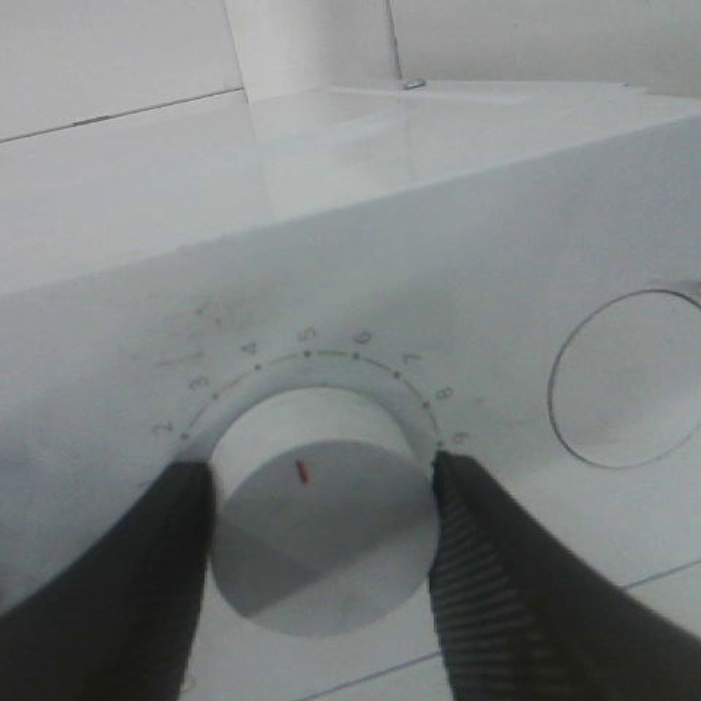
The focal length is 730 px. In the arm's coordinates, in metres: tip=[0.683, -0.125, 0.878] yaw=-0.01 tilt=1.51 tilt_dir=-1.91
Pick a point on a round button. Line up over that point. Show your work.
Round button: at (637, 377)
Where the gripper would land: (317, 511)
Gap right in the picture ≈ -0.009 m (measured in the arm's xy plane; from this camera angle, the point appears right of the landing spot)
Gap up in the picture ≈ -0.011 m (measured in the arm's xy plane; from this camera angle, the point appears above the landing spot)
Picture right, in the arm's axes = (cos(yaw), sin(yaw)) = (cos(-0.01), sin(-0.01)) = (1.000, -0.010)
Picture up, in the arm's axes = (-sin(yaw), cos(yaw)) = (0.010, 1.000)
Move = gap right × picture right + gap up × picture up = -0.009 × (1.000, -0.010) + (-0.011) × (0.010, 1.000) = (-0.009, -0.011) m
Goal = tip + move = (0.683, -0.125) + (-0.009, -0.011) = (0.674, -0.136) m
Distance to move = √((-0.009)² + (-0.011)²) = 0.014 m
Lined up to begin with (within 0.02 m)? 0.014 < 0.02, so yes
